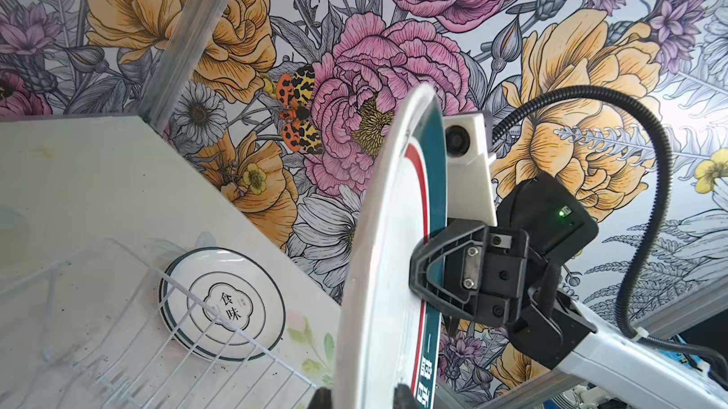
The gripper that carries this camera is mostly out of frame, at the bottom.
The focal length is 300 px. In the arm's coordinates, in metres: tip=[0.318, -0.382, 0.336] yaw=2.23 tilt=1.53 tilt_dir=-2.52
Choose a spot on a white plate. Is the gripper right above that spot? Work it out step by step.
White plate: at (219, 274)
Spot straight below the gripper: below the picture
Offset right in the picture ~ -0.036 m
Offset up in the picture ~ 0.323 m
Picture right, in the arm's axes = (cos(yaw), sin(yaw)) = (cos(2.23), sin(2.23)) = (-0.612, 0.790)
Picture up, in the arm's axes = (-sin(yaw), cos(yaw)) = (-0.790, -0.612)
Move = offset right * picture right + offset up * picture up = -0.036 * (-0.612, 0.790) + 0.323 * (-0.790, -0.612) = (-0.233, -0.226) m
Goal = tip + move = (0.318, -0.382) + (-0.233, -0.226) = (0.085, -0.608) m
Length of the move = sqrt((-0.233)**2 + (-0.226)**2) = 0.325 m
Lined up (within 0.02 m)? 0.325 >= 0.02, so no
